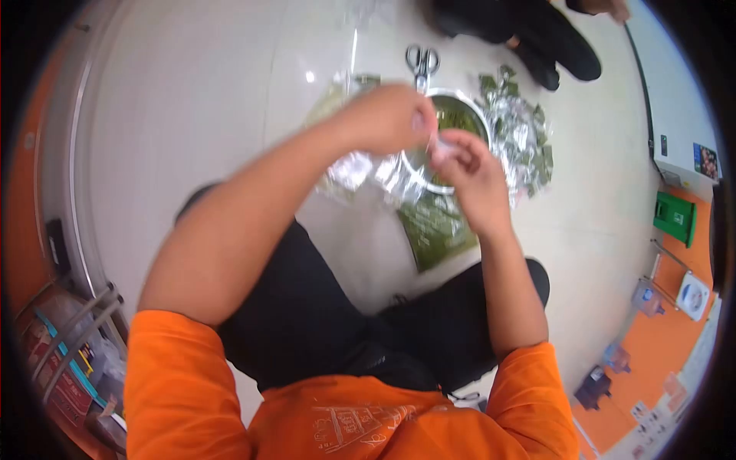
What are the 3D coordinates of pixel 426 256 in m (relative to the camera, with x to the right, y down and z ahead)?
(0.150, 0.047, 0.590)

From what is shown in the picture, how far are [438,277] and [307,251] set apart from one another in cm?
43.6

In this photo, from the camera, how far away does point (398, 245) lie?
1.960ft

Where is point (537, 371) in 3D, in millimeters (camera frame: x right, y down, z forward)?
(224, 176, 214)

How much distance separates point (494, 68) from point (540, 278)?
0.570 metres

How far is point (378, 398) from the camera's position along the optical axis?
0.282m

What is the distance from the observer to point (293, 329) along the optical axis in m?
0.323

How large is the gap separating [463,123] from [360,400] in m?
0.597

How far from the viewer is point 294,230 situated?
1.041 ft

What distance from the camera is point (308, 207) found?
0.536 meters

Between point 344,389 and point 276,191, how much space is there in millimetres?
284

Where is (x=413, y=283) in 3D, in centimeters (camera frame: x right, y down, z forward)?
(12.7, 12.5, 64.9)

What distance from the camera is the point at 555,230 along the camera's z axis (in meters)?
0.664

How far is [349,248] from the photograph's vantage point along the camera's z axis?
591mm

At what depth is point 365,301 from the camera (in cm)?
65.9

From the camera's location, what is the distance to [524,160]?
538mm
